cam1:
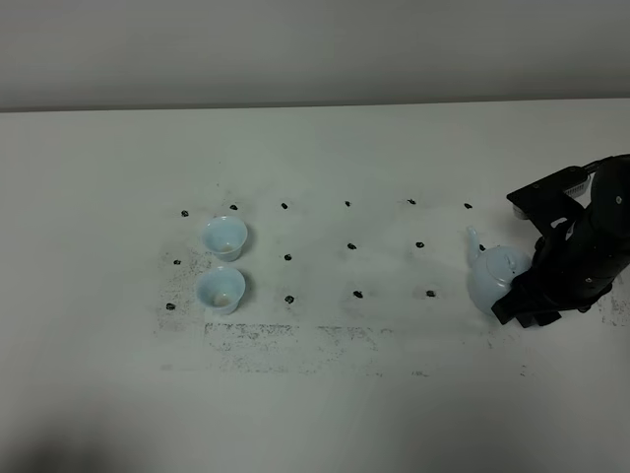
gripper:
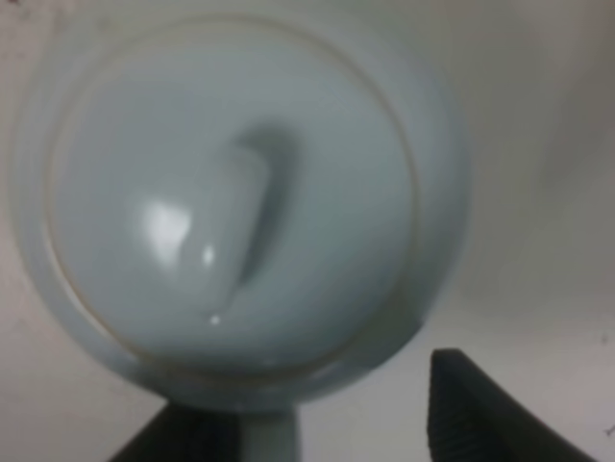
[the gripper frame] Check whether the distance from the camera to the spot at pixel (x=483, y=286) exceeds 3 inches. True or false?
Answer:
true
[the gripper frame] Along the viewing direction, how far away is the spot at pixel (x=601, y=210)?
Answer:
approx. 5.9 inches
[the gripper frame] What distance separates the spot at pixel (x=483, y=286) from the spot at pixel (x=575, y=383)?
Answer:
approx. 1.5 inches
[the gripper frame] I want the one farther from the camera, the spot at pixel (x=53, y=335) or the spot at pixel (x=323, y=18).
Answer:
the spot at pixel (x=53, y=335)
